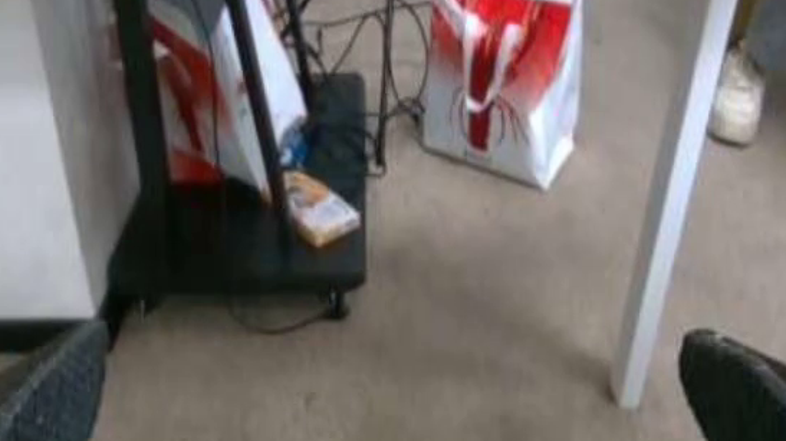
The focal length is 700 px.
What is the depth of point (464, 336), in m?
1.128
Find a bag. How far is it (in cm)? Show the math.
Location: (509, 12)
Endpoints: (429, 64), (579, 76)
Apparent size = sqrt((579 - 429)^2 + (76 - 64)^2) = 150 px
Actual size: about 30.8 cm
Depth = focal length * actual size / apparent size = 700 * 30.8 / 150 = 143.7 cm
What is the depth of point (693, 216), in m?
1.367
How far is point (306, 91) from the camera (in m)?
1.529
